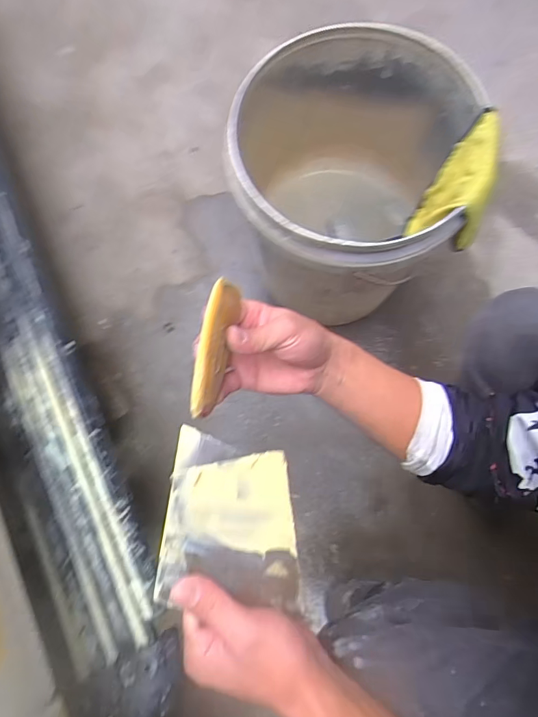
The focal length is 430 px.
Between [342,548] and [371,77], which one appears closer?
[371,77]

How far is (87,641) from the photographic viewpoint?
442mm

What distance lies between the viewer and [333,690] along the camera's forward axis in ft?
0.926

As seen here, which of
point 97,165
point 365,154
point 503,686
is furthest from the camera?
point 97,165

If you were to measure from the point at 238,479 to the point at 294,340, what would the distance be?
0.398ft

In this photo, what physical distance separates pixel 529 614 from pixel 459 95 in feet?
2.592

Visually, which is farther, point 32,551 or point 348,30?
point 348,30

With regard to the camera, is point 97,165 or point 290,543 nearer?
point 290,543

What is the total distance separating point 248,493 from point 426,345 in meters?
0.638

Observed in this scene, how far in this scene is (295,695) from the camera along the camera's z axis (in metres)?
0.269

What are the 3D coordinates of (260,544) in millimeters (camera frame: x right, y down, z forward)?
(-5, 122, 285)

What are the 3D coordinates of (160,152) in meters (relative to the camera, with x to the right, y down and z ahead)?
(-0.230, -0.438, 0.919)

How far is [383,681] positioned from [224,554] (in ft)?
0.719

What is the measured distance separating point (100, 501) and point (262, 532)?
0.864 feet

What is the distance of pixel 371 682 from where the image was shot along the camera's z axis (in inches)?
14.63

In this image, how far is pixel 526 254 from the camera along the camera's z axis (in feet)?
2.784

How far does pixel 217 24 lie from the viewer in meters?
0.982

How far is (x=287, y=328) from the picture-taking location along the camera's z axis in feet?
1.131

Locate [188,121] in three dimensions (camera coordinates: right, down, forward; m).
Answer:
(-0.170, -0.498, 0.910)

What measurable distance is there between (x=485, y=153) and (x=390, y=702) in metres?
0.564

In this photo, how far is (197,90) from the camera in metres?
0.908

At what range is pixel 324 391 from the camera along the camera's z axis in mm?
395

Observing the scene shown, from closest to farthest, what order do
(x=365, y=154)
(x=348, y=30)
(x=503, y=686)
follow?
(x=503, y=686) → (x=348, y=30) → (x=365, y=154)
